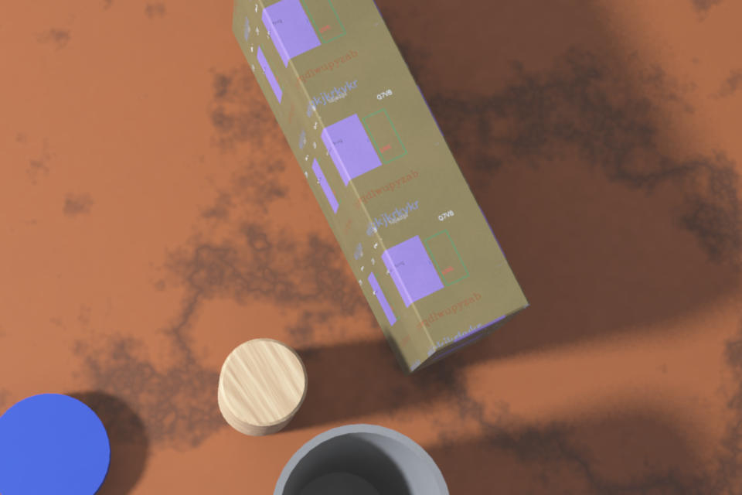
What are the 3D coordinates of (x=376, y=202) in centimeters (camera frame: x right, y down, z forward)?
(0.2, -1.7, 63.6)

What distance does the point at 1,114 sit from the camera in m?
0.722

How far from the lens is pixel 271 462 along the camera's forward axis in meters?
0.707

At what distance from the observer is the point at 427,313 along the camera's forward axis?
63.0 centimetres

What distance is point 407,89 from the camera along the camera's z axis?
0.645 m

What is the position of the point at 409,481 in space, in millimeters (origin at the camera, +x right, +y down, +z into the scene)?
(15, 90, 649)

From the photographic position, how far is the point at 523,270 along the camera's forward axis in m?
0.733

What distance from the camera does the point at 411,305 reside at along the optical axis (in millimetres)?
631

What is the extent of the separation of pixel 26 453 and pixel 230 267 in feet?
0.380

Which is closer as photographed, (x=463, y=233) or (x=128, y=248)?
(x=463, y=233)

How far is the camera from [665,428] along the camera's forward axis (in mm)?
727

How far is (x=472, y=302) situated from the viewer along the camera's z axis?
633mm

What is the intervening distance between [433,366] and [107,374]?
138 mm

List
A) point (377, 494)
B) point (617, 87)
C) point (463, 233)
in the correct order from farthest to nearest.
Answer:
point (617, 87)
point (377, 494)
point (463, 233)

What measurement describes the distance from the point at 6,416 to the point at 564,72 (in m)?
0.286

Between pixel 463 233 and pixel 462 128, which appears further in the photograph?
pixel 462 128

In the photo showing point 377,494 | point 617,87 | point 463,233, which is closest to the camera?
point 463,233

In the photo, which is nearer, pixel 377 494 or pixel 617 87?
pixel 377 494

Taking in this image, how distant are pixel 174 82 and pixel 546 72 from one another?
6.51 inches

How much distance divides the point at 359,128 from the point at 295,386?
10.4 centimetres

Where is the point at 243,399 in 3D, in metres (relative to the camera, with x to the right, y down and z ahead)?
(-0.050, 0.059, 0.651)

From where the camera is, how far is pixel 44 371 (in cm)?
70.4

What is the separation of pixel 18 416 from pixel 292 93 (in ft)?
0.569
